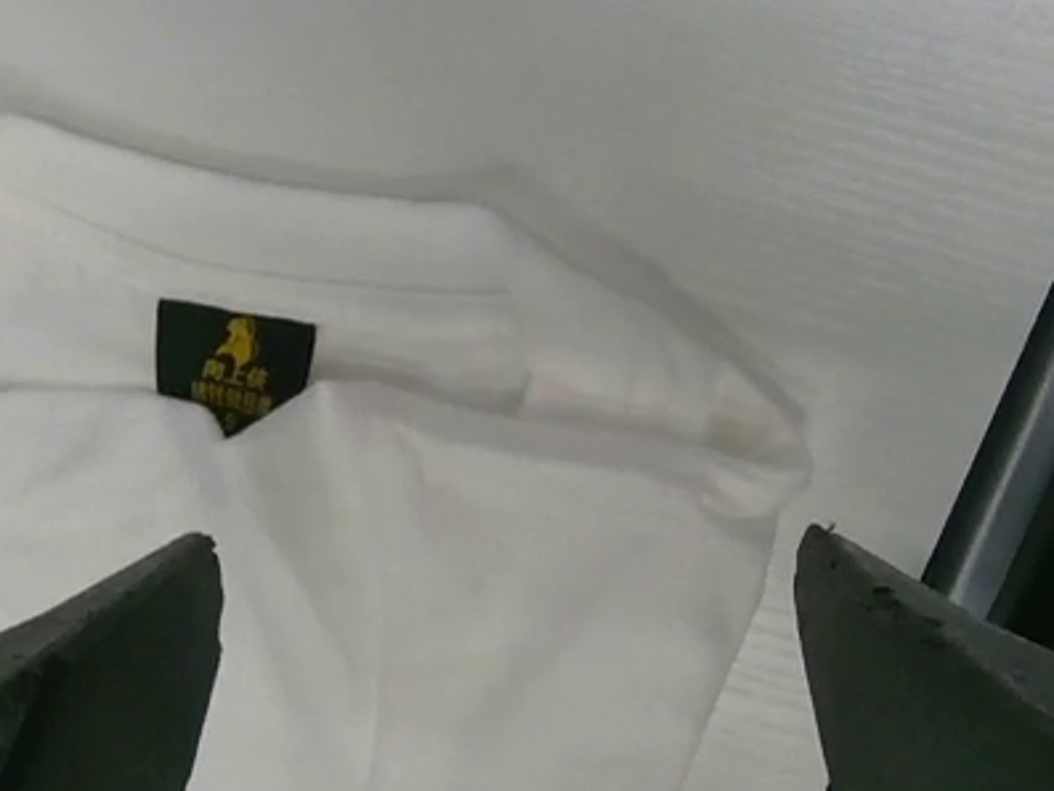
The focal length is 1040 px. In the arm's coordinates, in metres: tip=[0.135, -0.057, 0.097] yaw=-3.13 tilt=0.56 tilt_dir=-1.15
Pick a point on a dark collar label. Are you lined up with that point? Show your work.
Dark collar label: at (234, 359)
Spot straight below the gripper: (614, 364)
Gap right in the image ≈ -0.090 m
Gap up in the image ≈ -0.006 m
Image right, in the arm's axes = (cos(yaw), sin(yaw)) = (cos(-3.13), sin(-3.13)) = (-1.000, -0.012)
Image up, in the arm's axes = (-sin(yaw), cos(yaw)) = (0.012, -1.000)
Move = gap right × image right + gap up × image up = -0.090 × (-1.000, -0.012) + (-0.006) × (0.012, -1.000) = (0.090, 0.007) m
New position = tip + move = (0.135, -0.057) + (0.090, 0.007) = (0.225, -0.050) m
Length of the move = √(0.090² + 0.007²) = 0.090 m
Lined up (within 0.02 m)? 0.090 ≥ 0.02, so no
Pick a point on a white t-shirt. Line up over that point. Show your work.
White t-shirt: at (91, 487)
Spot straight below the gripper: (614, 364)
Gap right in the image ≈ -0.135 m
Gap up in the image ≈ -0.043 m
Image right, in the arm's axes = (cos(yaw), sin(yaw)) = (cos(-3.13), sin(-3.13)) = (-1.000, -0.012)
Image up, in the arm's axes = (-sin(yaw), cos(yaw)) = (0.012, -1.000)
Move = gap right × image right + gap up × image up = -0.135 × (-1.000, -0.012) + (-0.043) × (0.012, -1.000) = (0.134, 0.045) m
New position = tip + move = (0.135, -0.057) + (0.134, 0.045) = (0.269, -0.012) m
Length of the move = √(0.134² + 0.045²) = 0.141 m
Lined up before moving (within 0.02 m)? 0.141 ≥ 0.02, so no
